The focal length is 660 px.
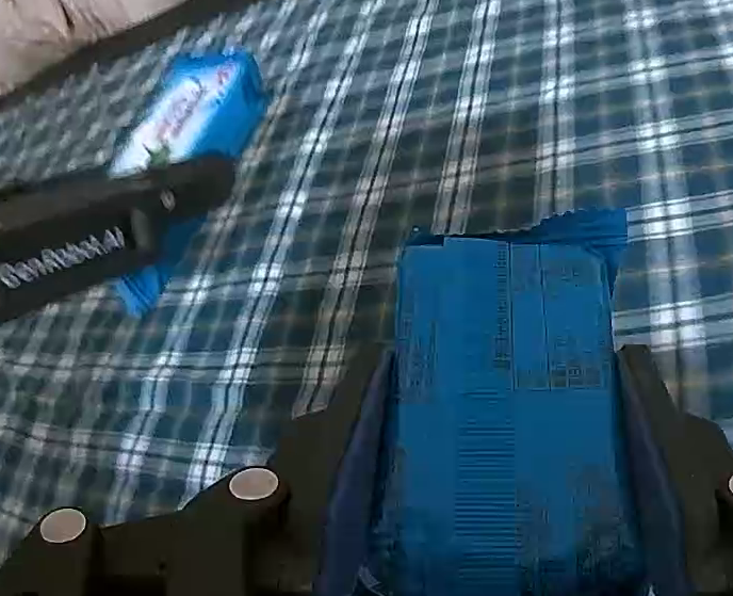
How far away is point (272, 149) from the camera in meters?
0.317

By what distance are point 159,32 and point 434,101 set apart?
13.80 inches

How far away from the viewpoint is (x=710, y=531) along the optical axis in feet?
0.223

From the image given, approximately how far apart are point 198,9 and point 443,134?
0.344m

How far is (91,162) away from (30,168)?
10.3cm

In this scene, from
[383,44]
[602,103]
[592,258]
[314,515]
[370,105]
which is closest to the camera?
[314,515]

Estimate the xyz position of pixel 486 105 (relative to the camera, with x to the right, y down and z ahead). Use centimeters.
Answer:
(4.9, -8.1, 26.4)

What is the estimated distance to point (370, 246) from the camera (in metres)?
0.246

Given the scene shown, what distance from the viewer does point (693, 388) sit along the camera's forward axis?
0.517 feet

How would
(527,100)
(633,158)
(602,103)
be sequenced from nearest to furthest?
(633,158) → (602,103) → (527,100)

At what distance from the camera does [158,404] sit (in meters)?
0.249

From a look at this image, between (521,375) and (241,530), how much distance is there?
0.056m

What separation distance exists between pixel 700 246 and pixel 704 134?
5.0cm

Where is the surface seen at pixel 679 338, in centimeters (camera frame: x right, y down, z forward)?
(8.5, 1.3, 16.7)

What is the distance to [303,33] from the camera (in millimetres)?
380

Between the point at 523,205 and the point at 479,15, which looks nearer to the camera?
the point at 523,205

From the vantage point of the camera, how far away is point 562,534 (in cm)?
9.3

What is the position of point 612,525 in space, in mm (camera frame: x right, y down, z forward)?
(36, 36, 93)

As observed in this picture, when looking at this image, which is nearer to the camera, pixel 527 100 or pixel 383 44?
pixel 527 100

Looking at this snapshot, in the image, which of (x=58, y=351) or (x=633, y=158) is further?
(x=58, y=351)

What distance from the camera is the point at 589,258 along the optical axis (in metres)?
0.121

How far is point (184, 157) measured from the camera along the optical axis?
0.210 meters

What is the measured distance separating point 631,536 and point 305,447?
0.167 ft
